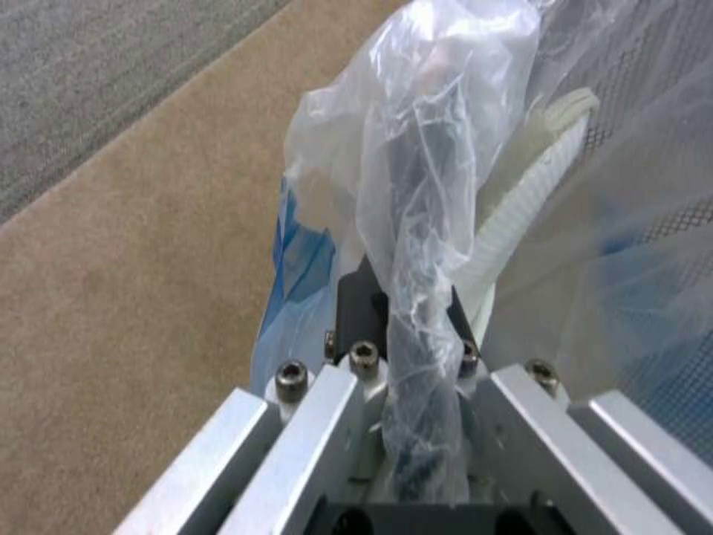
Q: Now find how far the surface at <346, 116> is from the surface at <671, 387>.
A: about 0.190 m
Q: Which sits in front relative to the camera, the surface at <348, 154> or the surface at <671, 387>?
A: the surface at <348, 154>
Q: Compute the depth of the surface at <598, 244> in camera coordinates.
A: about 0.191 m
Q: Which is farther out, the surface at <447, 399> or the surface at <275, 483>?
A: the surface at <447, 399>
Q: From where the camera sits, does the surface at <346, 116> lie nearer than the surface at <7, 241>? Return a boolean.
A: true
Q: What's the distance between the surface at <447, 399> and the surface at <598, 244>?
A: about 0.147 m
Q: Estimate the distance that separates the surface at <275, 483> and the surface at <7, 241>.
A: about 0.507 m
